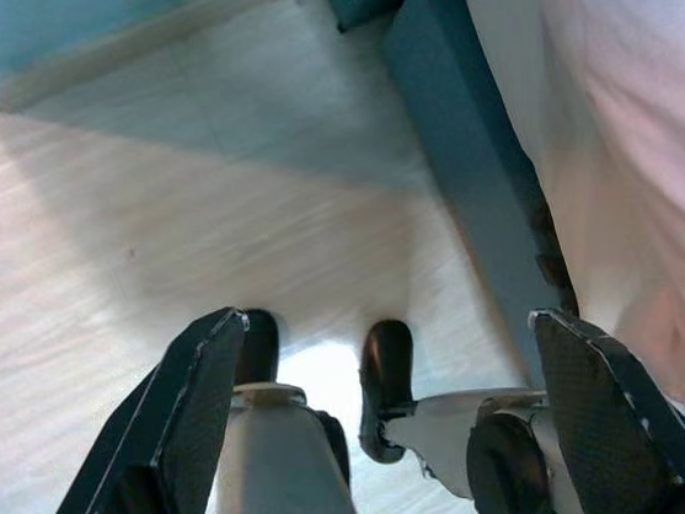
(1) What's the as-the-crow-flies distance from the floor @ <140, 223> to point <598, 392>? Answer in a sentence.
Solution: The straight-line distance between the floor @ <140, 223> and point <598, 392> is 654 millimetres.
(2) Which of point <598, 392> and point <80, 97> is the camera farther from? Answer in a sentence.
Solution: Looking at point <598, 392> and point <80, 97>, the one further back is point <80, 97>.
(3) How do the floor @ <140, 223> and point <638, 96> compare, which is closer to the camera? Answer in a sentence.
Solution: Out of the floor @ <140, 223> and point <638, 96>, closest to the camera is point <638, 96>.
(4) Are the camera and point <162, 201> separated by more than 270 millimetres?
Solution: Yep
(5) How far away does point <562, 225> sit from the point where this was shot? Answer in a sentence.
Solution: The estimated depth of point <562, 225> from the camera is 401 millimetres.
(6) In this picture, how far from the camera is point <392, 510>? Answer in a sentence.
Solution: Point <392, 510> has a depth from the camera of 698 millimetres.
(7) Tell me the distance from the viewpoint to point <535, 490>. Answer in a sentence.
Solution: The estimated depth of point <535, 490> from the camera is 293 millimetres.
